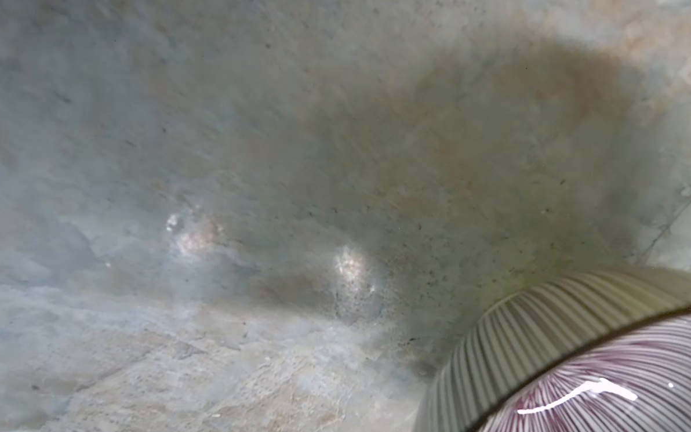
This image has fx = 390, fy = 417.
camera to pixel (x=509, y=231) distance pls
11.4 cm
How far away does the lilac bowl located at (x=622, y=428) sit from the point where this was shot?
11.4 cm
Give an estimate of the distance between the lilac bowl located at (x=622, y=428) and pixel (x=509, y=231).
7.9 cm
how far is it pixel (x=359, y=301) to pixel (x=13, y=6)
9.4 cm
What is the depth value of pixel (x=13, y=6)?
9.4 cm
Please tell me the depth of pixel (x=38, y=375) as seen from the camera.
12.5 cm
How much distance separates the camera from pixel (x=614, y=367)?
11.5 cm
